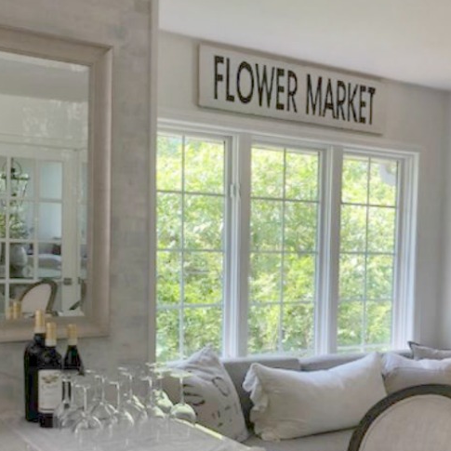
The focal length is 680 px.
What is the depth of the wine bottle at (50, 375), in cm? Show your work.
Opposite edges: (50, 322), (50, 428)
Physical span: about 31.5 cm
Span in the image = 428 - 322 = 106 px
Depth = focal length * physical span / span in the image = 680 * 31.5 / 106 = 202.1 cm
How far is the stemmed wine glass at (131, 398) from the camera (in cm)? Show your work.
Opposite edges: (132, 368), (134, 423)
Physical span: about 16.0 cm
Span in the image = sqrt((134 - 132)^2 + (423 - 368)^2) = 55 px
Depth = focal length * physical span / span in the image = 680 * 16.0 / 55 = 197.8 cm
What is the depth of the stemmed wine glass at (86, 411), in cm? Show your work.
Opposite edges: (84, 382), (88, 431)
Physical span: about 13.4 cm
Span in the image = sqrt((88 - 84)^2 + (431 - 382)^2) = 49 px
Depth = focal length * physical span / span in the image = 680 * 13.4 / 49 = 186.0 cm
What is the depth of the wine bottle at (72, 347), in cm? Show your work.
Opposite edges: (73, 324), (73, 372)
Physical span: about 15.4 cm
Span in the image = 372 - 324 = 48 px
Depth = focal length * physical span / span in the image = 680 * 15.4 / 48 = 218.2 cm
